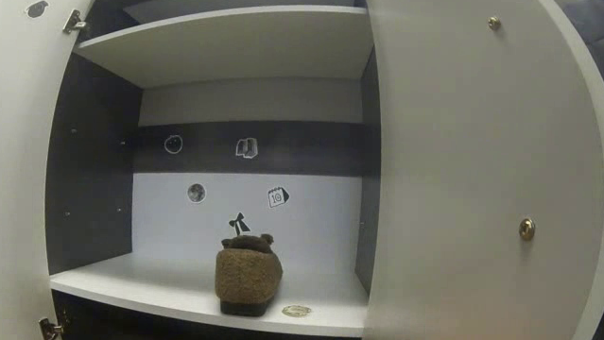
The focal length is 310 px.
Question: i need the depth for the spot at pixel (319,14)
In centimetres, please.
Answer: 39.3 centimetres.

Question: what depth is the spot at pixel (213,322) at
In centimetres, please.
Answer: 28.5 centimetres.

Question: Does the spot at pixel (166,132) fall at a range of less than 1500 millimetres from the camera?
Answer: Yes.

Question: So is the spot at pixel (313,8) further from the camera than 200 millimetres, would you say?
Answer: Yes.

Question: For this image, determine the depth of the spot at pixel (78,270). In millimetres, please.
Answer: 377 millimetres.

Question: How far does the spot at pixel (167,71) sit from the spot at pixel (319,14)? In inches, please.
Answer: 13.4 inches.

